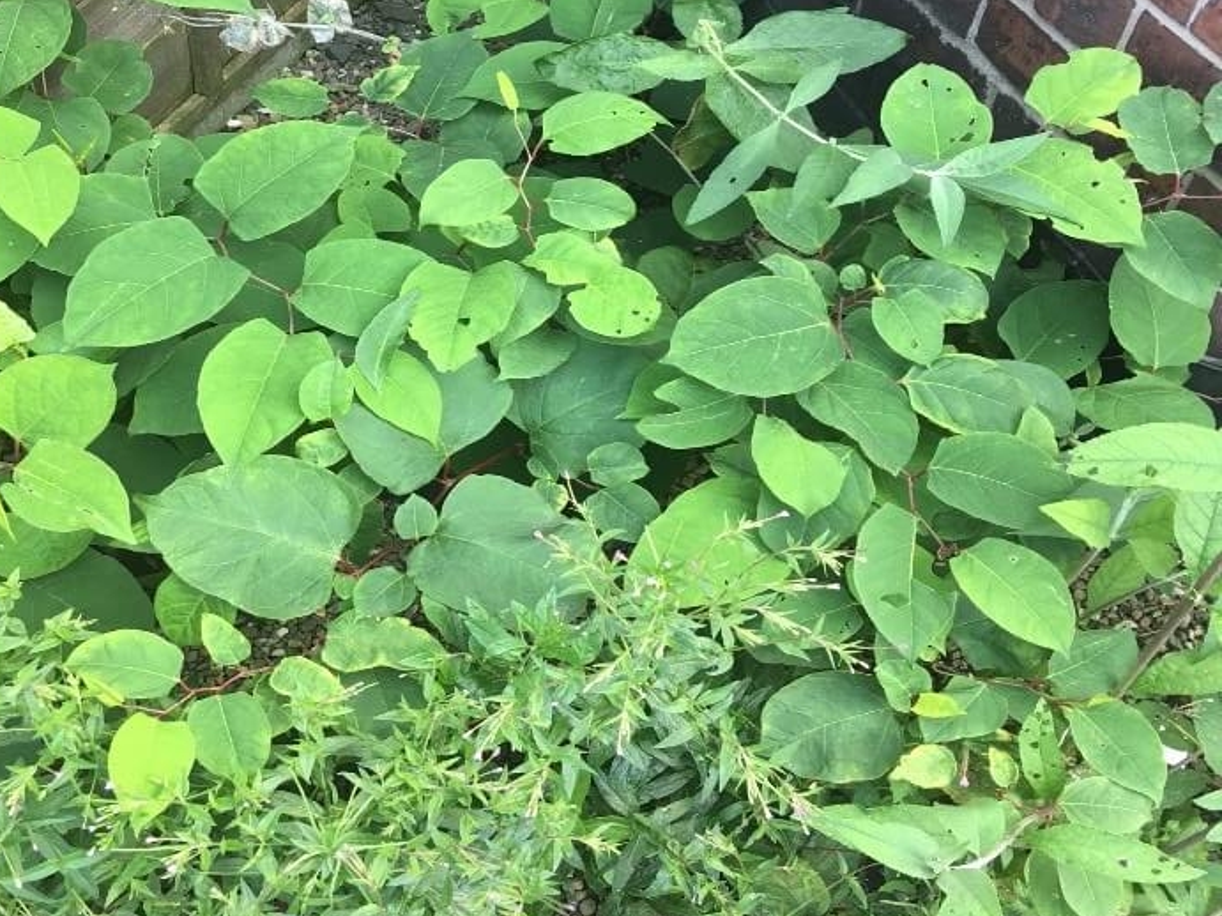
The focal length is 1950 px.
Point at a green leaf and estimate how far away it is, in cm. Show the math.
Pixel: (257, 533)
Edges: (149, 526), (349, 540)
Apparent size = √((349 - 149)² + (540 - 526)²) = 200 px
Physical size ≈ 13.5 cm
Depth = focal length · physical size / apparent size = 1950 · 13.5 / 200 = 131.6 cm
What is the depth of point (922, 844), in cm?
119.9
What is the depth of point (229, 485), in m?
1.327
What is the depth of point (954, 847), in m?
1.208
